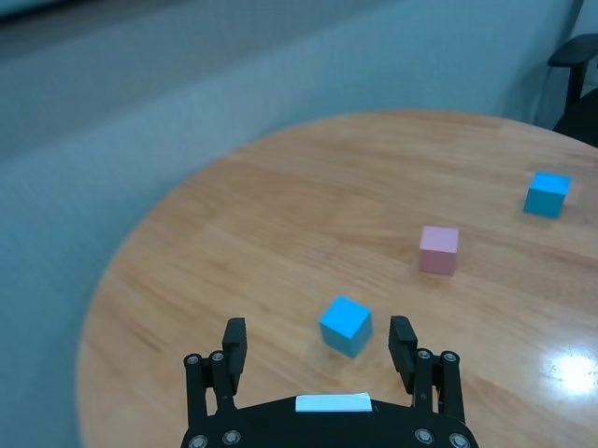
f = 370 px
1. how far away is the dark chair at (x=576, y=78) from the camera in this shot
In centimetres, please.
104.0 cm.
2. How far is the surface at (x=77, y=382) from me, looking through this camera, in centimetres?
31.8 cm.
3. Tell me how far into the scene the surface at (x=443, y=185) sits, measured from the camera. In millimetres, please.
422 mm.
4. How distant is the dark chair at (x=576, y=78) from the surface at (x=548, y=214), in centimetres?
97.8 cm.
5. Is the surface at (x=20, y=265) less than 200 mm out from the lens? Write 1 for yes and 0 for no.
0
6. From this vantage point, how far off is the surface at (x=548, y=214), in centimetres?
35.3 cm.
